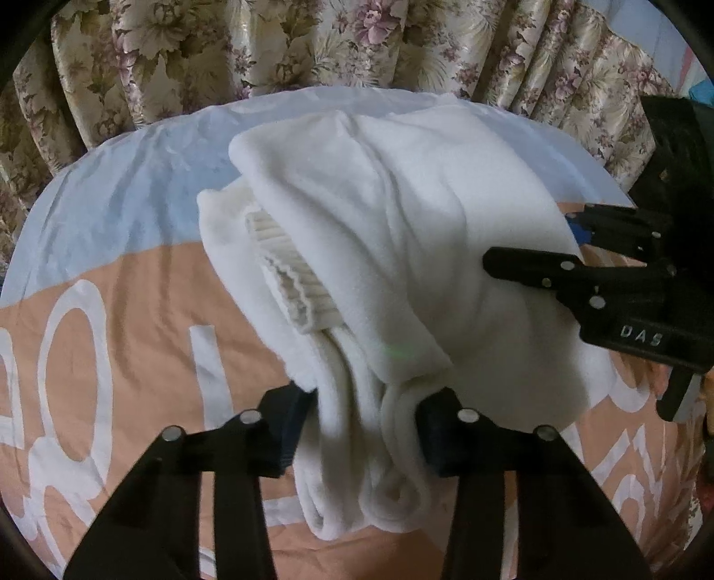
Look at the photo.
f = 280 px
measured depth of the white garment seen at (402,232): 12.2 cm
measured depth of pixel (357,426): 8.9 cm
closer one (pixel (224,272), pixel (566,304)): pixel (566,304)
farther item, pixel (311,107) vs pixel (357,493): pixel (311,107)
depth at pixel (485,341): 12.6 cm
